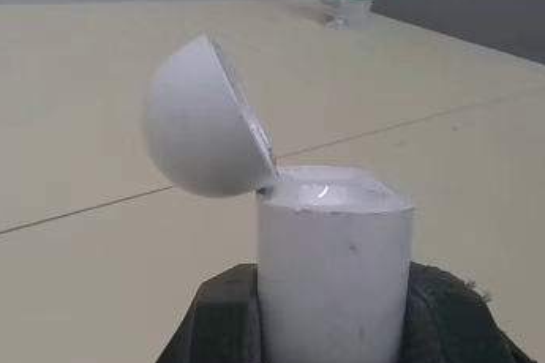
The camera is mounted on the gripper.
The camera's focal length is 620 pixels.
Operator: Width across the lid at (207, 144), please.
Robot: Approx. 1.4 cm.
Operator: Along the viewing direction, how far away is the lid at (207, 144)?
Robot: Approx. 7.8 cm.
